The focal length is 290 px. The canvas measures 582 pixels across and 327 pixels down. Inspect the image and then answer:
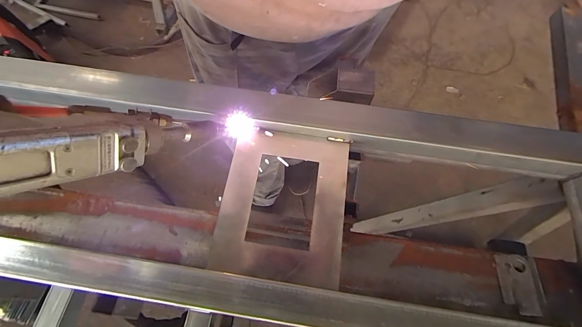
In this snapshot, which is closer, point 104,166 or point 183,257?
point 104,166

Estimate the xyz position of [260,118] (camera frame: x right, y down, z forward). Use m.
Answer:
(-0.033, -0.049, 0.307)

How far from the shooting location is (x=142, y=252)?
1.036 feet

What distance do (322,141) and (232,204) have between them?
114 mm

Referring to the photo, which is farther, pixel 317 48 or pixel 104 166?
pixel 317 48

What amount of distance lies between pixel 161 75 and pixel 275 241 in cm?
126.5

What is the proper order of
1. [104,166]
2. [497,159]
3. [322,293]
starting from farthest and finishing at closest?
[497,159] > [322,293] > [104,166]

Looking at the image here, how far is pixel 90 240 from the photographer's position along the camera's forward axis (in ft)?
1.053

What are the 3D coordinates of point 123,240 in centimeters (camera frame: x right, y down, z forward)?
(-18.8, 8.6, 32.0)

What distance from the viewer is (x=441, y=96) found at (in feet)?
4.435

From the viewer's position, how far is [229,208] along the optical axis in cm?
27.7

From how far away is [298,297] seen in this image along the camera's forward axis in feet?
0.764

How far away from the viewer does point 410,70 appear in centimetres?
141.7

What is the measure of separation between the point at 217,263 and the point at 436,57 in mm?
1565

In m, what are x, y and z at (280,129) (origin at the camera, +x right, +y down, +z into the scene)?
(-0.011, -0.037, 0.309)

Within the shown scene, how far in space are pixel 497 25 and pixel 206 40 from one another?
172.9 centimetres

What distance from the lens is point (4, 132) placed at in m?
0.148

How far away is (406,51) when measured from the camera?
1.466 m

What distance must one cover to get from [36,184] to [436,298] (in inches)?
13.91

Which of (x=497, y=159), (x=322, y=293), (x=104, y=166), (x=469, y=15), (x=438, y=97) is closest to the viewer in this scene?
(x=104, y=166)

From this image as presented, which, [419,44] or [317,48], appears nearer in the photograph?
[317,48]

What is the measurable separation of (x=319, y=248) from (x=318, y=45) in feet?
1.156

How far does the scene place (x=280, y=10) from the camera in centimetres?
26.8
